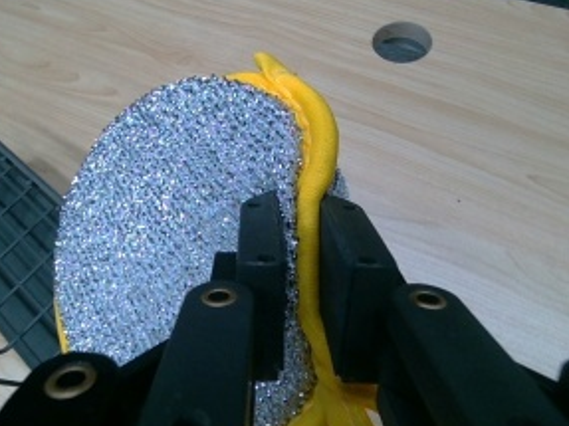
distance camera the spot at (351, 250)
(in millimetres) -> 79 millimetres
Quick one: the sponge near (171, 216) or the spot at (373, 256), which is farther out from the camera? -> the sponge near (171, 216)
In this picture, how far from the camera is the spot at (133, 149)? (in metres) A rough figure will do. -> 0.11 metres
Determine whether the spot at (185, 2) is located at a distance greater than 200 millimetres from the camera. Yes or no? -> yes
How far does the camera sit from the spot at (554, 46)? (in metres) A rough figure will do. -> 0.36 metres
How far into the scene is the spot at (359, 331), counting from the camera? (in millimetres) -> 78 millimetres
